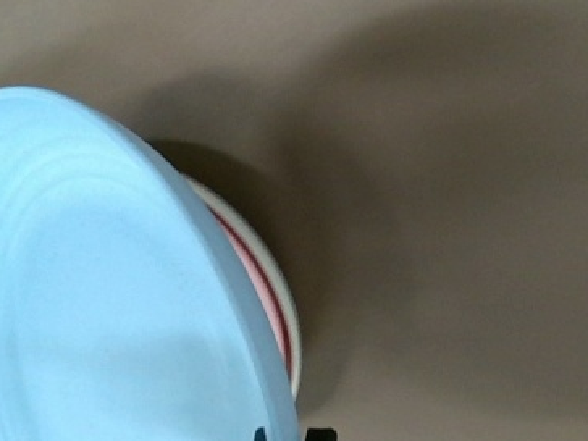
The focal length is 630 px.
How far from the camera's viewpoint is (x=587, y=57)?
232 mm

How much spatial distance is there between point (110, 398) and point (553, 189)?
0.625 feet

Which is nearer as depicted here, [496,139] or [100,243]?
[100,243]

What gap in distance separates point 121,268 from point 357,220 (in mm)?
140

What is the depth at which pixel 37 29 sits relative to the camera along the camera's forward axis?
35.5 cm

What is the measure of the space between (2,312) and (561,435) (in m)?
0.257

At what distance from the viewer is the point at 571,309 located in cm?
27.2

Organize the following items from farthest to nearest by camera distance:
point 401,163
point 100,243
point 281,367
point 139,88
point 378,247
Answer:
point 139,88
point 378,247
point 401,163
point 100,243
point 281,367

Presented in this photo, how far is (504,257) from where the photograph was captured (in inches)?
10.94

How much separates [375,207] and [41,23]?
0.691ft

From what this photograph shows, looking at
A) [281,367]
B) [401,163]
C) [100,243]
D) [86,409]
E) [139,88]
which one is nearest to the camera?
[281,367]

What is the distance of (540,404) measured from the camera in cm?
29.7

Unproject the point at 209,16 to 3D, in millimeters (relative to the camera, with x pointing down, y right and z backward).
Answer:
(-97, -40, -303)

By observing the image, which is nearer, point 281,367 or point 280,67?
point 281,367

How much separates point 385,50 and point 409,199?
6.8cm

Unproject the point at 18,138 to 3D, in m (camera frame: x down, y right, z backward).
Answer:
(-0.024, -0.081, -0.191)

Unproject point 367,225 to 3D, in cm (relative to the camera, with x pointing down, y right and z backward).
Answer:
(0.2, 3.6, -30.4)

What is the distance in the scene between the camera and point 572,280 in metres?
0.267

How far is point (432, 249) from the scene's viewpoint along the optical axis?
29.3cm

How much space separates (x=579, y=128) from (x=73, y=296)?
199mm

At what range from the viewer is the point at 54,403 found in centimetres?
23.0

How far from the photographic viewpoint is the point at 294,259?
331 millimetres
